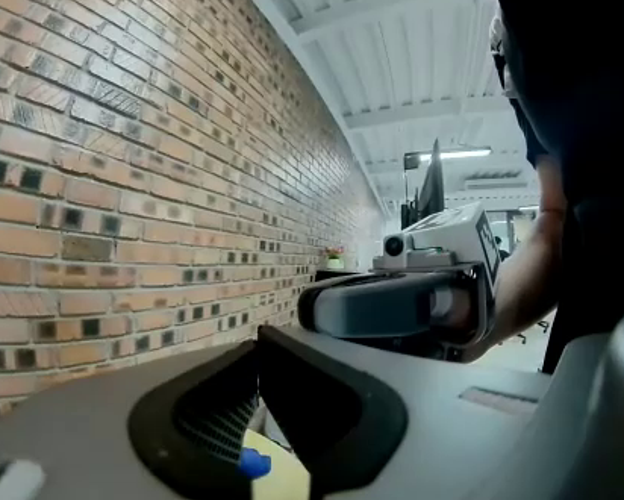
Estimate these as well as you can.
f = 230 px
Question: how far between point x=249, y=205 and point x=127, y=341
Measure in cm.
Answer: 66.1 centimetres

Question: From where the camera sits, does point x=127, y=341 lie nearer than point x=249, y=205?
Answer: yes

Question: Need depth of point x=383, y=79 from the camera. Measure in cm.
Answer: 228.8 centimetres

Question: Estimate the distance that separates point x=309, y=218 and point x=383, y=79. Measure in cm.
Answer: 212.0 centimetres

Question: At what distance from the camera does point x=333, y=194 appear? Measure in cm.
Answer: 210.4 centimetres

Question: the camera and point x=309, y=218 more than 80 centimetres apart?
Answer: yes

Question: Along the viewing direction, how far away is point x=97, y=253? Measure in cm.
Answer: 37.1 centimetres

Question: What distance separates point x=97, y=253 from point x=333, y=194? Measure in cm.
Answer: 193.6 centimetres

